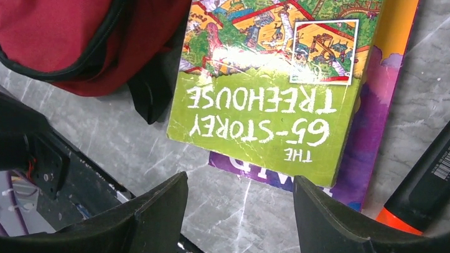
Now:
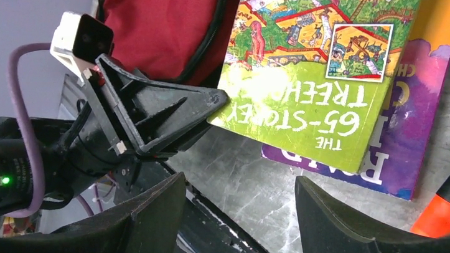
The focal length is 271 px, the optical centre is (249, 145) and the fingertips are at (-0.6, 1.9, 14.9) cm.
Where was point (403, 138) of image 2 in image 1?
[353, 150]
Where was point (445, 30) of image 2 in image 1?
[397, 36]
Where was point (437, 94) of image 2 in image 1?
[387, 105]
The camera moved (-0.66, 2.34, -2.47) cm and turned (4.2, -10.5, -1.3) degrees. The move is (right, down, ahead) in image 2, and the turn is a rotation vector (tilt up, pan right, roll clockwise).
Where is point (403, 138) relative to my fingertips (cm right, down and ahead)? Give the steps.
Same point in image 1: (353, 150)
Lens distortion: small
With the camera's turn undone = (353, 150) rotated by (-4.2, 10.5, 1.3) degrees = (415, 175)
Shift in y = 175 - 138 = 37 px
Pixels from centre = 175 - 145 = 30 px
Depth = (focal length * move down - pixels from centre * move ahead) / shift = (271 * 2.34 - 30 * (-2.47)) / 37 = (634.14 - (-74.1)) / 37 = 708.24 / 37 = 19.1 cm
Right of the camera = (x - centre x) * depth / focal length = (403 - 249) * 19.1 / 271 = 10.9 cm
Down from the camera = (y - centre y) * depth / focal length = (138 - 145) * 19.1 / 271 = -0.5 cm
From the fingertips = (right, down, depth) - fingertips = (10.9, -0.5, 19.1) - (-0.6, 1.9, 14.9) = (11.5, -2.4, 4.2) cm
Between the fingers? no
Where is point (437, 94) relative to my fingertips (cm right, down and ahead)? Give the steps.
Same point in image 1: (387, 105)
Lens distortion: small
With the camera's turn undone = (387, 105) rotated by (-4.2, 10.5, 1.3) degrees = (456, 126)
Shift in y = 126 - 94 = 32 px
Pixels from centre = 126 - 145 = -19 px
Depth = (focal length * move down - pixels from centre * move ahead) / shift = (271 * 2.34 - (-19) * (-2.47)) / 32 = (634.14 - 46.93) / 32 = 587.21 / 32 = 18.4 cm
Right of the camera ≈ 13.0 cm
Down from the camera ≈ -3.5 cm
From the fingertips = (right, down, depth) - fingertips = (13.0, -3.5, 18.4) - (-0.6, 1.9, 14.9) = (13.6, -5.4, 3.5) cm
Between the fingers? no
